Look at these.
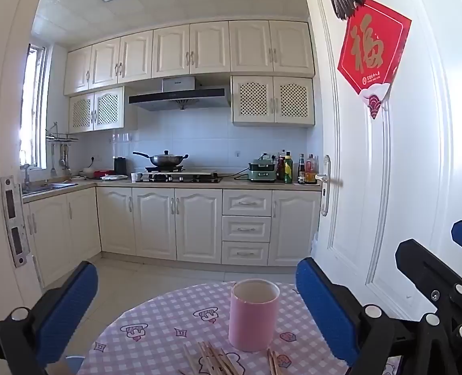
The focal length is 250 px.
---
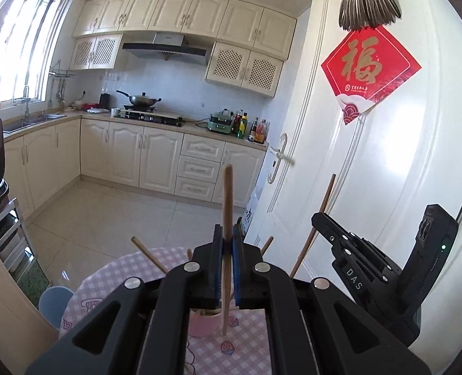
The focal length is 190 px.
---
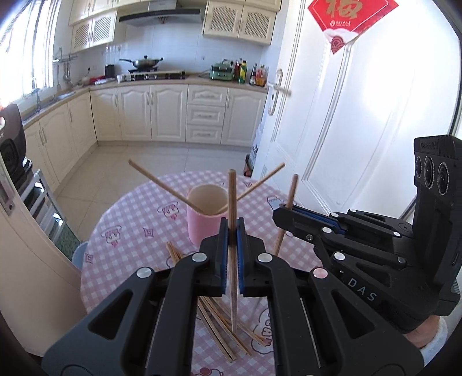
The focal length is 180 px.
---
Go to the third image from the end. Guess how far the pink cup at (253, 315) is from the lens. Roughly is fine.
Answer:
13 inches
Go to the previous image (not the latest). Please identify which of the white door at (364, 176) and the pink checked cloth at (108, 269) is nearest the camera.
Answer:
the pink checked cloth
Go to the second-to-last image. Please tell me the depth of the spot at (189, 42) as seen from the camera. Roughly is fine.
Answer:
63 inches
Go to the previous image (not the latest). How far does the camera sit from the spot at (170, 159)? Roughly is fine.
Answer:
70 inches
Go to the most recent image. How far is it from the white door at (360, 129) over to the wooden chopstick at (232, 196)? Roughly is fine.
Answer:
18 inches
